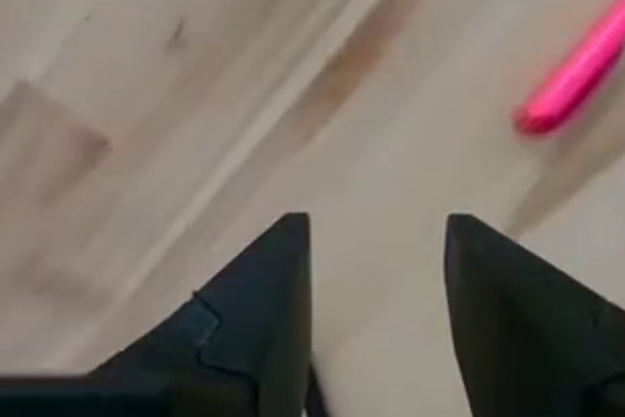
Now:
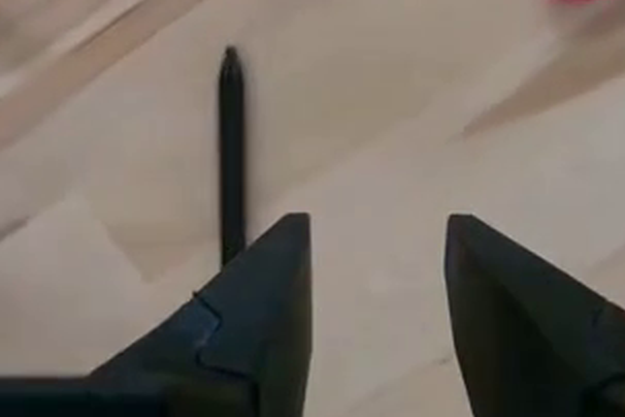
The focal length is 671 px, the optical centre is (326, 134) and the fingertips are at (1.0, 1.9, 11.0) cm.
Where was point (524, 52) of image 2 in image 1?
[511, 181]
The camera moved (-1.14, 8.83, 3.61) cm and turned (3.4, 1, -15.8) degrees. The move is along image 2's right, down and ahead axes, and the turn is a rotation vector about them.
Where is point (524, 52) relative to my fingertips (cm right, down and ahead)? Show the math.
Match in image 1: (511, 181)
Lens distortion: small
Without the rotation = (511, 181) rotated by (-3.4, -1, 15.8) degrees = (475, 268)
Disparity in y = 268 - 52 = 216 px
Pixels from centre = 268 - 134 = 134 px
Depth = (focal length * move down - pixels from centre * move ahead) / disparity = (671 * 8.83 - 134 * 3.61) / 216 = (5924.93 - 483.74) / 216 = 5441.19 / 216 = 25.2 cm
Right of the camera = (x - centre x) * depth / focal length = (524 - 326) * 25.2 / 671 = 7.4 cm
Down from the camera = (y - centre y) * depth / focal length = (52 - 134) * 25.2 / 671 = -3.1 cm
Offset = (right, down, depth) - fingertips = (7.4, -3.1, 25.2) - (1.0, 1.9, 11.0) = (6.4, -5.0, 14.2) cm
Would closing now pinch that exact spot? no
